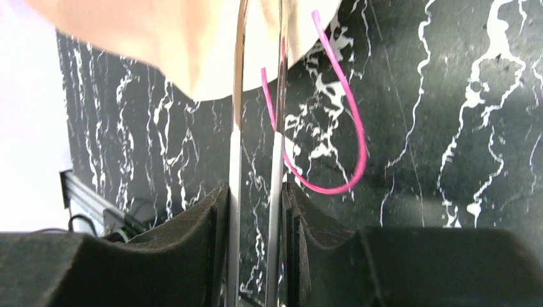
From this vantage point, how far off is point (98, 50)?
0.448 metres.
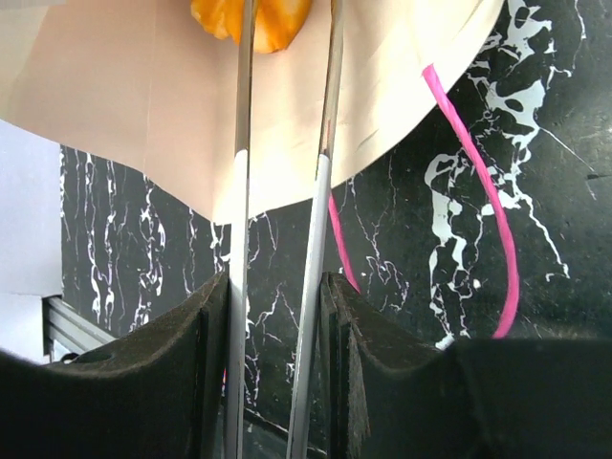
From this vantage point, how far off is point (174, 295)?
0.419 metres.
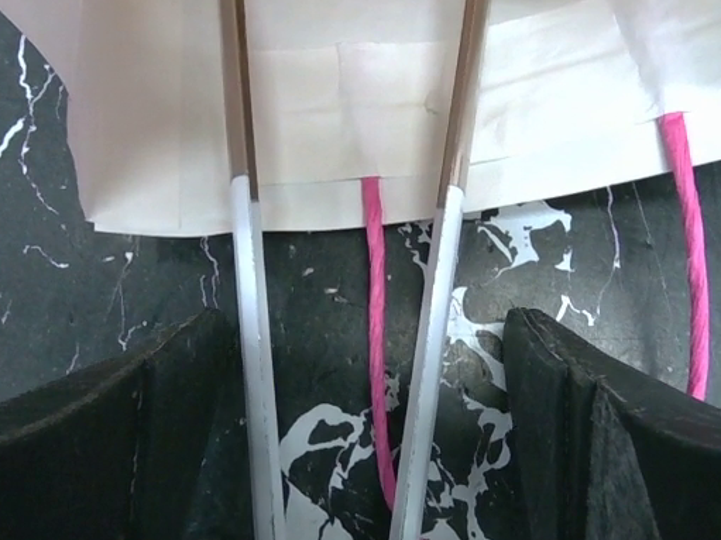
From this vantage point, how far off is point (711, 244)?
0.153 metres.
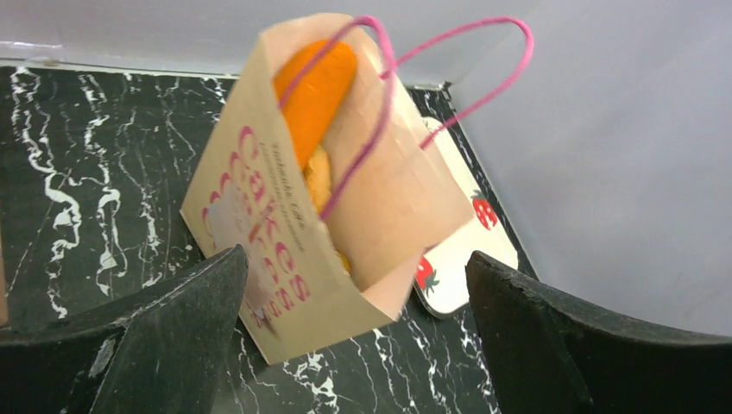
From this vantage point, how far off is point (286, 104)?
0.315 metres.
